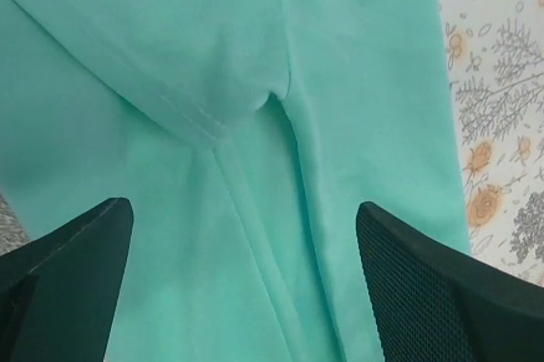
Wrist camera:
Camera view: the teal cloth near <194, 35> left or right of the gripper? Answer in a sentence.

Aligning the TCP with the teal cloth near <194, 35> requires a shift to the left.

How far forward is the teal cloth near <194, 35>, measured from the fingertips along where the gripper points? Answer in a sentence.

Along where the gripper points, the separation between its tips and the teal cloth near <194, 35> is 8.8 centimeters.

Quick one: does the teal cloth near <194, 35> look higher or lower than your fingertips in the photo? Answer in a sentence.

In the photo, the teal cloth near <194, 35> appears higher than the fingertips.

